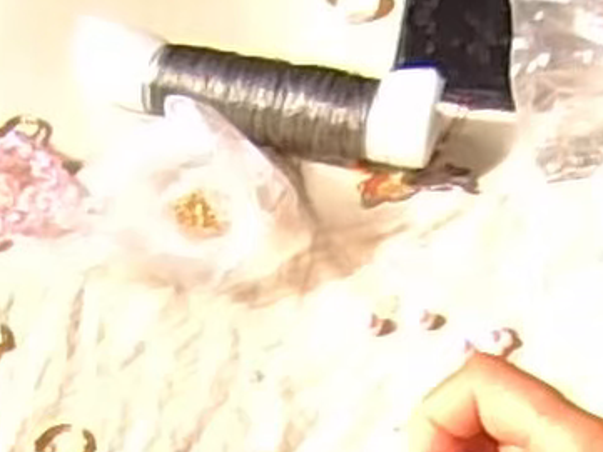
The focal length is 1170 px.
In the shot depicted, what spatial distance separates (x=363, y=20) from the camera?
0.635 meters

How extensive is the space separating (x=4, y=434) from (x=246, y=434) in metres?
0.098

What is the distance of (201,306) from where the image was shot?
51.1 centimetres

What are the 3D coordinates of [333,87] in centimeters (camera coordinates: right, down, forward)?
(1.5, -6.5, 54.8)

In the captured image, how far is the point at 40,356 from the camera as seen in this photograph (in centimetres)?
50.0

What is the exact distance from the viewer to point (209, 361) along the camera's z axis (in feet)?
1.617

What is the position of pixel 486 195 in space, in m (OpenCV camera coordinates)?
(0.086, -0.014, 0.543)

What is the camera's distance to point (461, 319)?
50.1cm

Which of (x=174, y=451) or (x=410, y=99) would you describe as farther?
(x=410, y=99)

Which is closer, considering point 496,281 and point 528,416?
point 528,416

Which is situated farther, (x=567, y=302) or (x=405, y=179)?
(x=405, y=179)

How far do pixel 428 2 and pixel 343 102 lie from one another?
0.085 m

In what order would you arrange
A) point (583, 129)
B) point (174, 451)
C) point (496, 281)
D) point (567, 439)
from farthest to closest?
point (583, 129) → point (496, 281) → point (174, 451) → point (567, 439)

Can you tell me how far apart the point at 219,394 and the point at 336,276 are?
0.077 m

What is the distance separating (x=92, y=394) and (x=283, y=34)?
0.240 meters

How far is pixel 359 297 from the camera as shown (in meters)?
0.510

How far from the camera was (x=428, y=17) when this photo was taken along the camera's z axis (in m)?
0.588

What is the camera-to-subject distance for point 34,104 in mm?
617

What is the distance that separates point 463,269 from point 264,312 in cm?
9.0

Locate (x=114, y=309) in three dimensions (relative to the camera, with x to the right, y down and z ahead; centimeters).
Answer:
(-8.1, 3.6, 51.2)

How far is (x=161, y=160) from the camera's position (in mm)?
537

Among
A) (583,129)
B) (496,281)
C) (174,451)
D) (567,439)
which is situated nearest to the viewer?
(567,439)

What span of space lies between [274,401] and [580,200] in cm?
17.2
